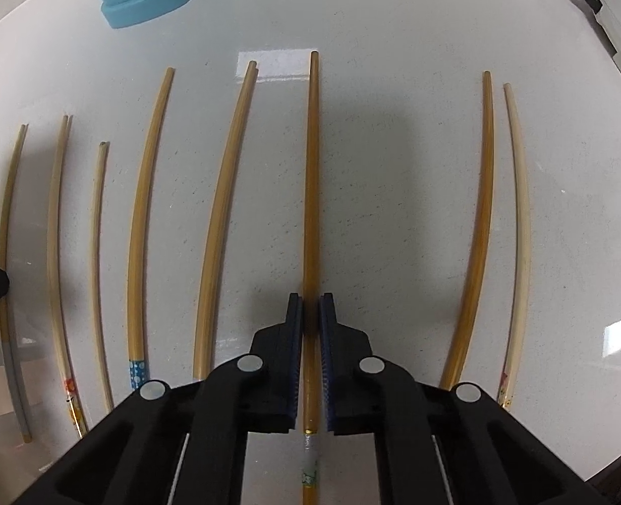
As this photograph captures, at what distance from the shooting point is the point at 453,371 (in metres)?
0.128

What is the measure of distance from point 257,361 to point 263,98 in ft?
0.417

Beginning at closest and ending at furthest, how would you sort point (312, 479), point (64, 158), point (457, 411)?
point (457, 411)
point (312, 479)
point (64, 158)

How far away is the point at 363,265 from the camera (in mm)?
135

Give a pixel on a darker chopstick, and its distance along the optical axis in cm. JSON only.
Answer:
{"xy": [311, 182], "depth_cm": 13.9}

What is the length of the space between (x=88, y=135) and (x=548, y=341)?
293 mm

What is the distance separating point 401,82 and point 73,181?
199 millimetres

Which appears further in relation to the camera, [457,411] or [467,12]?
[467,12]

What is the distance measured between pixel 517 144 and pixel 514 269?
0.238 feet

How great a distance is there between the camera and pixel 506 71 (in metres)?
0.147

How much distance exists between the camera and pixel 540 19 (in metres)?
0.154

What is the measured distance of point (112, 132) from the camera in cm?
14.5

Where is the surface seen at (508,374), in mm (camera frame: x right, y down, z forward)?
(100, 65, 127)

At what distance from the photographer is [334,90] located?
0.145 m

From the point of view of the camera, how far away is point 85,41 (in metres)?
0.157

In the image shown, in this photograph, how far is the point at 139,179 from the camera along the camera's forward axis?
5.53 inches

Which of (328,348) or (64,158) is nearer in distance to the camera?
(328,348)

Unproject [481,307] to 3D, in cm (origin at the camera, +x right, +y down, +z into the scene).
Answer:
(8.1, 2.8, 13.1)
